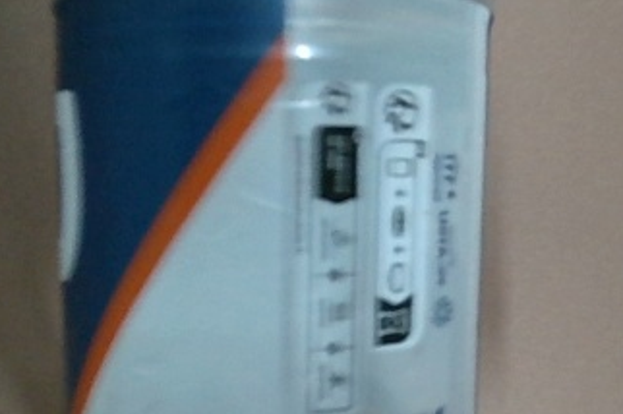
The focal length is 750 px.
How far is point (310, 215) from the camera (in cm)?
10.1
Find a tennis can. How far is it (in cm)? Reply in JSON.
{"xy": [271, 283], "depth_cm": 10.1}
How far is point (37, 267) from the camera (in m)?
0.164
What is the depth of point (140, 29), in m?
0.098
